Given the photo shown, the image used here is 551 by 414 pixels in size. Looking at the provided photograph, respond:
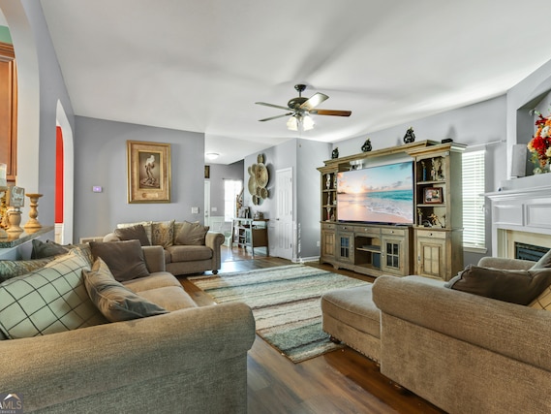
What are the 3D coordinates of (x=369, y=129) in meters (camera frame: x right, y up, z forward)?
(1.73, 1.43, 5.36)

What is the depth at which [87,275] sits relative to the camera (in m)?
1.33

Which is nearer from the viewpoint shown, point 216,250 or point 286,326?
point 286,326

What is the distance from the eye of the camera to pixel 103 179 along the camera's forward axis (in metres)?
4.83

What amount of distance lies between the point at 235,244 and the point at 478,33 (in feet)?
23.0

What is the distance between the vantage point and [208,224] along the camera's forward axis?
8.96 meters

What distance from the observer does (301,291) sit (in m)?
3.82

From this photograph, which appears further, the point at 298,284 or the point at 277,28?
the point at 298,284

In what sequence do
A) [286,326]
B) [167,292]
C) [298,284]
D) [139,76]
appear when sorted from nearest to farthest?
[167,292], [286,326], [139,76], [298,284]

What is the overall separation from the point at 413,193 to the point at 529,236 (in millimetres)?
1516

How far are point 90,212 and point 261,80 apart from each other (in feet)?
11.8

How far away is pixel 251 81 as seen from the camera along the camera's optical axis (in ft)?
11.0

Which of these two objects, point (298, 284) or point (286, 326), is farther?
point (298, 284)

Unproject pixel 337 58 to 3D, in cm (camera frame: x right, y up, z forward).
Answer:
(60, 144, 281)

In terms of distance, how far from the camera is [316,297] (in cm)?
357

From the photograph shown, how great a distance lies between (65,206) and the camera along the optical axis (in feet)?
14.7

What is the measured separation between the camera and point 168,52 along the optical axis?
8.94 ft

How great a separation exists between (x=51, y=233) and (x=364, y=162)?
15.8ft

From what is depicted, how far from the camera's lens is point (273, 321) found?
9.16 feet

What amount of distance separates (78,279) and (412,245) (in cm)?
424

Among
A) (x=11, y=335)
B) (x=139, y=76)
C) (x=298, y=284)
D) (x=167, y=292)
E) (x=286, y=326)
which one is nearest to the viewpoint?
(x=11, y=335)

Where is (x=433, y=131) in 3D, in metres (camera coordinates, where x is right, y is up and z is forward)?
(2.48, 1.19, 4.57)

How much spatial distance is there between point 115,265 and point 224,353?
199 centimetres
